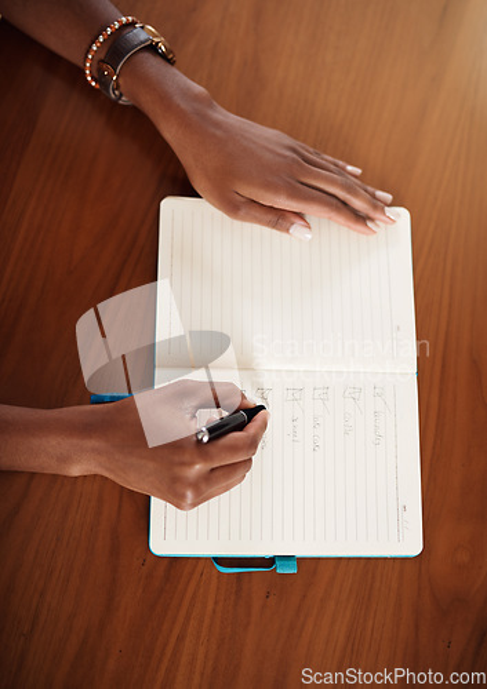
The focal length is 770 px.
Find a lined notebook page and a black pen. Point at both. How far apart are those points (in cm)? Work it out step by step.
Lined notebook page: at (316, 476), depth: about 60.9 cm
Black pen: at (228, 423), depth: about 55.7 cm
Gap in the image plane: about 8.3 cm
Depth gap = 60.9 - 55.7 = 5.2 cm
Total distance = sqrt(gap in the image plane^2 + depth gap^2) = sqrt(8.3^2 + 5.2^2) = 9.8 cm
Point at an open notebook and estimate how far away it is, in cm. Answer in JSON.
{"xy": [305, 383], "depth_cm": 61.9}
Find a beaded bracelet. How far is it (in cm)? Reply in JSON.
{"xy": [98, 44], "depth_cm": 63.3}
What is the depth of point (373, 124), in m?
0.675
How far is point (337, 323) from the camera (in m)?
0.631
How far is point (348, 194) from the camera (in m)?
0.632
